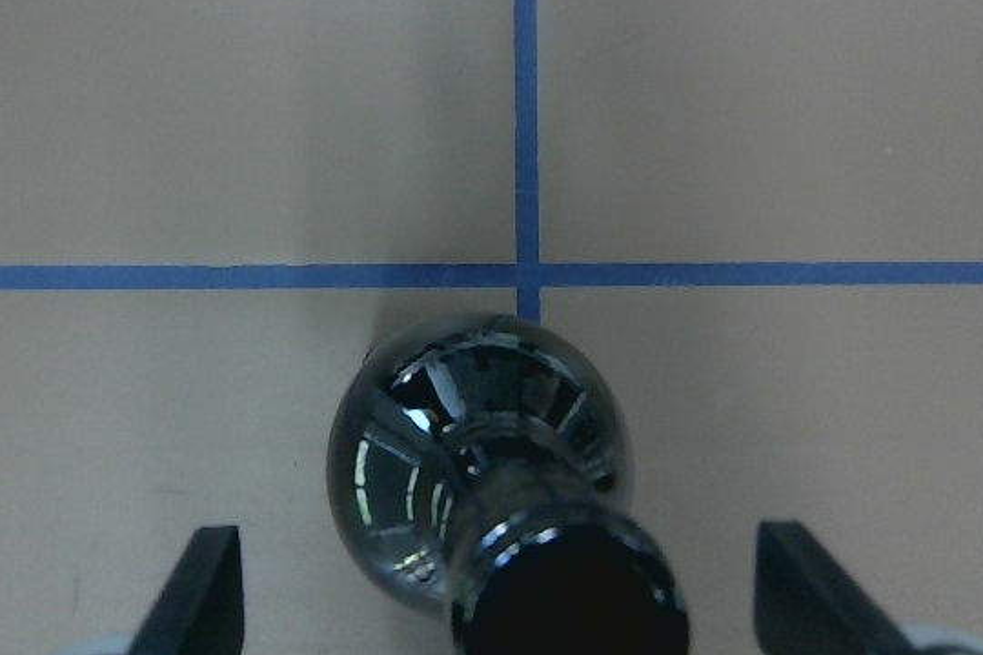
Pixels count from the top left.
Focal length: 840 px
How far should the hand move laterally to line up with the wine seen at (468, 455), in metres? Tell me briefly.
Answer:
Should be 0.005 m to the left.
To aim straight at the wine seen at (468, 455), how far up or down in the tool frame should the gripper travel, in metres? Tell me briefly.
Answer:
About 0.018 m up.
